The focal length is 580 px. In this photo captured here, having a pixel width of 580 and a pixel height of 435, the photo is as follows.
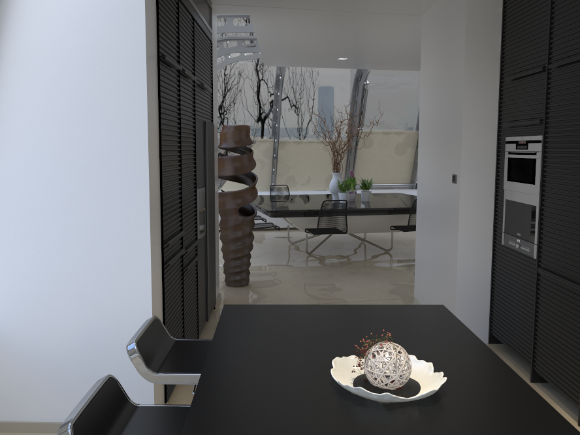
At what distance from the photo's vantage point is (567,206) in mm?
3479

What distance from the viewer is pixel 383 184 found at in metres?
12.0

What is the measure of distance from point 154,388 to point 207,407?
1.71m

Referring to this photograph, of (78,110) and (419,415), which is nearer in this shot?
(419,415)

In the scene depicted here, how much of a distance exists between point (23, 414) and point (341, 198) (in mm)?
6076

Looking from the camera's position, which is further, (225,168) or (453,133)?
(225,168)

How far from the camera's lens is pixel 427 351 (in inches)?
81.3

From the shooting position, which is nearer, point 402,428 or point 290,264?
point 402,428

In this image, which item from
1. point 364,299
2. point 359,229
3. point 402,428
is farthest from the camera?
point 359,229

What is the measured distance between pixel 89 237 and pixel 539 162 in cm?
283

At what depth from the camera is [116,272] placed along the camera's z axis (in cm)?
309

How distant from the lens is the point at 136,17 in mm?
2935

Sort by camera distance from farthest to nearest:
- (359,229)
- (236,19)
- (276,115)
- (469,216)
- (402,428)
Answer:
1. (276,115)
2. (359,229)
3. (236,19)
4. (469,216)
5. (402,428)

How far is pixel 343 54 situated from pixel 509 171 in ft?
14.8

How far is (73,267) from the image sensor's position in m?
3.09

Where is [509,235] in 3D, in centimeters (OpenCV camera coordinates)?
(162, 13, 432)

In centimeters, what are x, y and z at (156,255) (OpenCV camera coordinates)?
(-74, 21, 321)

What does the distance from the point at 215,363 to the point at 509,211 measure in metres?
3.09

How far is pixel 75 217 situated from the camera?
120 inches

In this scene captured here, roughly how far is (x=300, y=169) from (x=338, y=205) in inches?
130

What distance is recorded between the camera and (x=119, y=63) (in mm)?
2961

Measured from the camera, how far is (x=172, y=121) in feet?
11.9

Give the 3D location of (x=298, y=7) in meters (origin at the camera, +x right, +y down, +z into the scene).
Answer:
(0.08, -2.00, 5.50)
